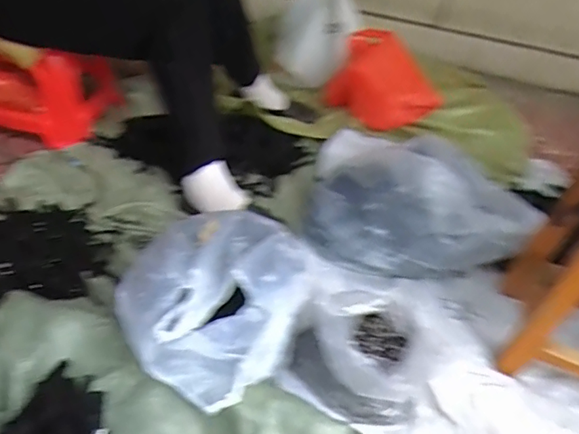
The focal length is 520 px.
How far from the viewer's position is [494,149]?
4.326 ft

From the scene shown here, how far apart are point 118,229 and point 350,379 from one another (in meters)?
0.548

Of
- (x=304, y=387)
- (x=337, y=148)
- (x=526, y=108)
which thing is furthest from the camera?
(x=526, y=108)

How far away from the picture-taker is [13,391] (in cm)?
72.0

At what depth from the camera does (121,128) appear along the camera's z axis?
3.981 feet

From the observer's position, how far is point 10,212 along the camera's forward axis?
97.9cm

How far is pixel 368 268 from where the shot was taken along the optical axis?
101.2 centimetres

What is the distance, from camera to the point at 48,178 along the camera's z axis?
1074 millimetres

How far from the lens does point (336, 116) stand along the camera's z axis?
1335mm

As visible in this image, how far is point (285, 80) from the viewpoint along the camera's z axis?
1410mm

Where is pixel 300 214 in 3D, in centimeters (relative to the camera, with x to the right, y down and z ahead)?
(2.2, -0.5, 106.0)

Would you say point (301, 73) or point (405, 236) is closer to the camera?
point (405, 236)

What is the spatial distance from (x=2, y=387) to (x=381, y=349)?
1.871 feet

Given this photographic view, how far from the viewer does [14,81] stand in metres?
1.115

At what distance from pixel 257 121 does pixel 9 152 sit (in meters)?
0.576

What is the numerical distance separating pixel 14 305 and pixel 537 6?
157.3 cm

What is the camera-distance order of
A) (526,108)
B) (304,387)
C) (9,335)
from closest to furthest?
(9,335) → (304,387) → (526,108)

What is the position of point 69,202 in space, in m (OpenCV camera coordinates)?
(-0.446, -0.030, 1.025)

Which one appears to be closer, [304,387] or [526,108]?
[304,387]

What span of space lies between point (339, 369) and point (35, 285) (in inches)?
21.22

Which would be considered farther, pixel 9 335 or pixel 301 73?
pixel 301 73

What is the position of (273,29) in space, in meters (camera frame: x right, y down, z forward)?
(-0.049, -0.557, 1.534)

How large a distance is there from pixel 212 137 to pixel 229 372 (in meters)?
0.665
